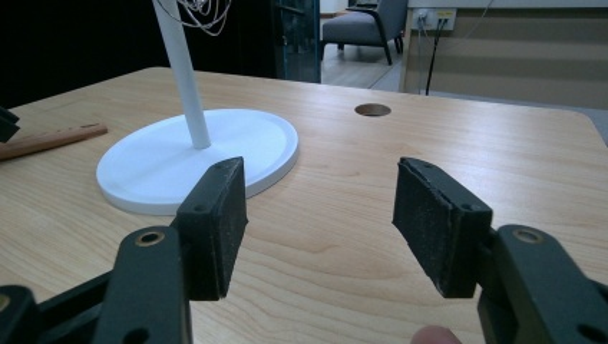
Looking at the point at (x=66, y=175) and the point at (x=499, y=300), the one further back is the point at (x=66, y=175).
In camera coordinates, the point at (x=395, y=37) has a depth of 327.4 centimetres.
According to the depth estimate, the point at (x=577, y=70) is 120.4 centimetres from the camera.
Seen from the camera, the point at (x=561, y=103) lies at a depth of 127.9 centimetres.
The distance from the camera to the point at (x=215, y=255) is 7.5 centimetres.
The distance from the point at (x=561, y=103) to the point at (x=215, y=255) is 165.2 centimetres.
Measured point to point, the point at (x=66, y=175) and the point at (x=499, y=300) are 38.6 centimetres apart.
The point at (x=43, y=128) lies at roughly 43.6 centimetres from the camera.
